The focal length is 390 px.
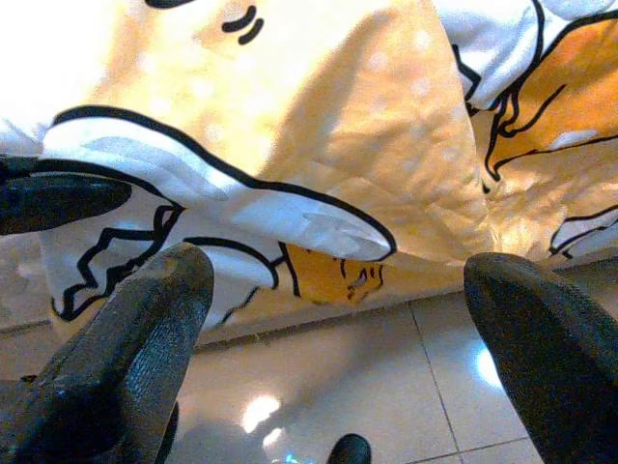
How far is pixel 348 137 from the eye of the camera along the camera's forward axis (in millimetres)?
241

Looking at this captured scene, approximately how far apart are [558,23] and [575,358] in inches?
11.48

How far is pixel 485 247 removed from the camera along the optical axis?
1.188ft

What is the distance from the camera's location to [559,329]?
68mm

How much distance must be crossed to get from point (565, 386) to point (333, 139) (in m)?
0.192

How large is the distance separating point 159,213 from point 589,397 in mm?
234

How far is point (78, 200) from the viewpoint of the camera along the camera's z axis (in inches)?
7.82

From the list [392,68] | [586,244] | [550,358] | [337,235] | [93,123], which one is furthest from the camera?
[586,244]

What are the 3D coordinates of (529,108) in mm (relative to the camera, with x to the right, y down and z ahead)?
(177, -96, 313)

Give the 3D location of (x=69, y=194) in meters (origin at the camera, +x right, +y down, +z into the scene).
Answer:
(-0.118, -0.017, 0.195)

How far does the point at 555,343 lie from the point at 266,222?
0.207 meters

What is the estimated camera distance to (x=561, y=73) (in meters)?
0.293

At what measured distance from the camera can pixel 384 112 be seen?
24.1 cm

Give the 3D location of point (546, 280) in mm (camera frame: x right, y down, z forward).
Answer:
(46, 10, 77)

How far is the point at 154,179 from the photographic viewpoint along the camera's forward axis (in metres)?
0.204

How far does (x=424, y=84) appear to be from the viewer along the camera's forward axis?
0.243 meters

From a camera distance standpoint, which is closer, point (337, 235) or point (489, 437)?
point (337, 235)

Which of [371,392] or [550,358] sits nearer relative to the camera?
[550,358]

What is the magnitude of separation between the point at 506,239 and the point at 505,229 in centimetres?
1.1

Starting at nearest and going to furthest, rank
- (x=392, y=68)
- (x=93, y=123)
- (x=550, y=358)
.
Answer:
1. (x=550, y=358)
2. (x=93, y=123)
3. (x=392, y=68)

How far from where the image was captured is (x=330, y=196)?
26.8cm

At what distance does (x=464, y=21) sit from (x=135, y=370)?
29.4cm

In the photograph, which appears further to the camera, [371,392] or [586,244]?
[371,392]
